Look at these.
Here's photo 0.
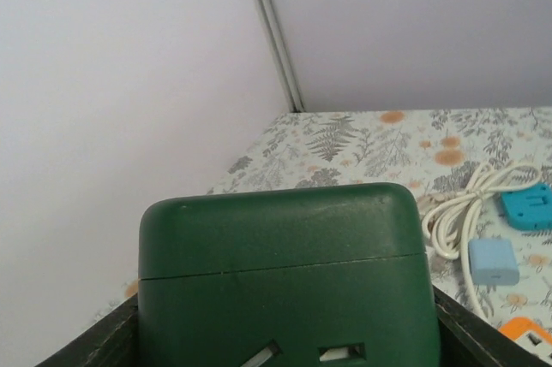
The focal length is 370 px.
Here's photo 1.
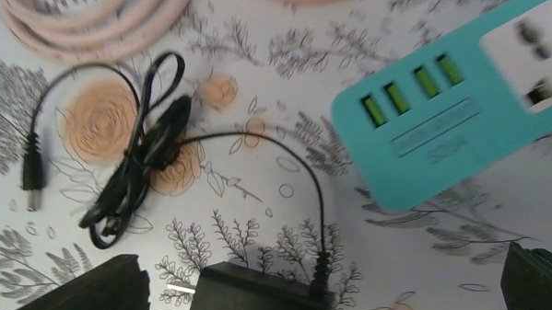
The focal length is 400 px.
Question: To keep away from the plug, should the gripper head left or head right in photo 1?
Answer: Right

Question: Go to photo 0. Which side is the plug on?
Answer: Right

